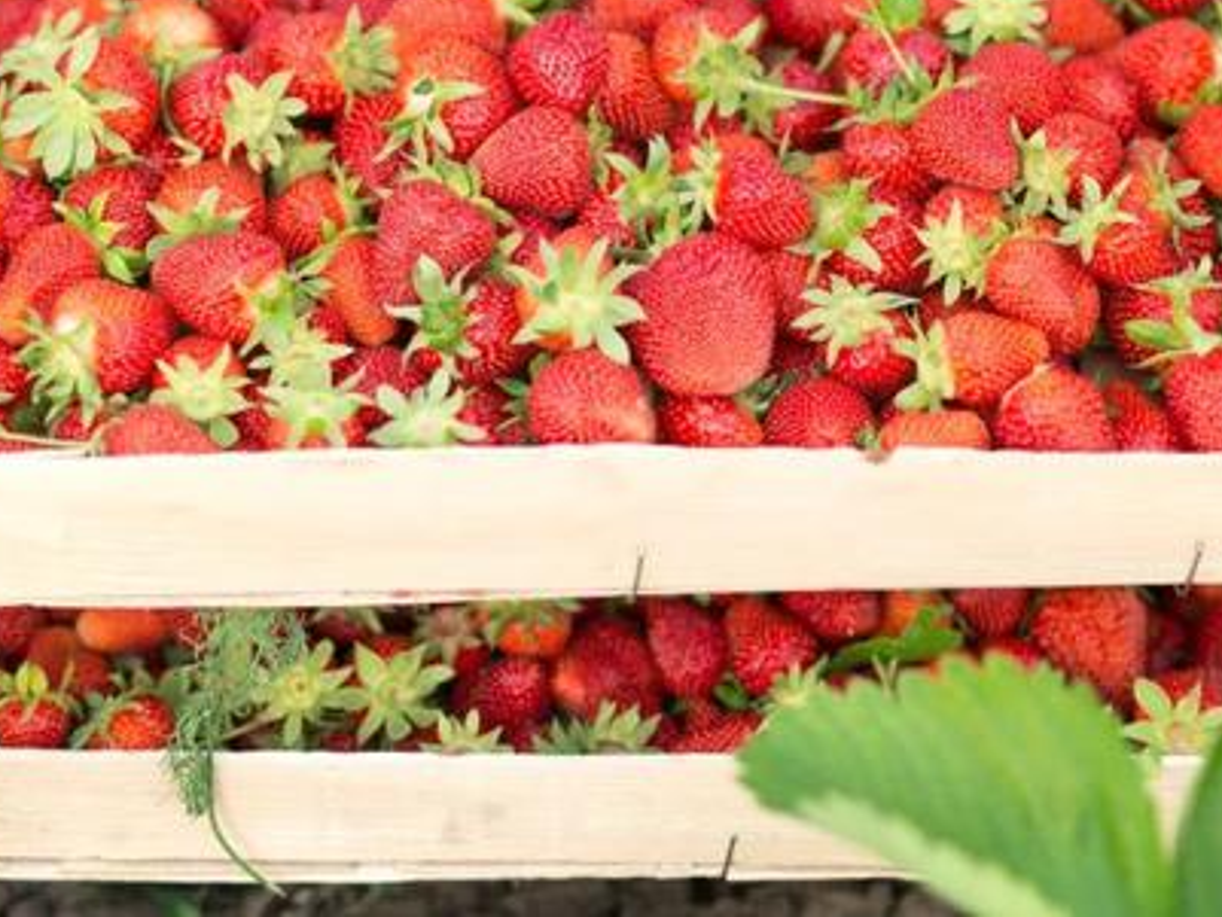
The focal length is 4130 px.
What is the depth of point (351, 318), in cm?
115.0
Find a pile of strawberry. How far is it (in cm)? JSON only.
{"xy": [556, 166], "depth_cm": 116.3}
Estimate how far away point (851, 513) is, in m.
1.101
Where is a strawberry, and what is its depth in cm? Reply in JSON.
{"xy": [705, 315], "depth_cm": 112.0}
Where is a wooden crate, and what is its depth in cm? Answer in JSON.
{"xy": [452, 492], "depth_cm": 109.0}
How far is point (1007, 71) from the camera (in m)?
1.202
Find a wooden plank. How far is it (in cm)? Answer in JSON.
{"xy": [522, 525], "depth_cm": 109.8}
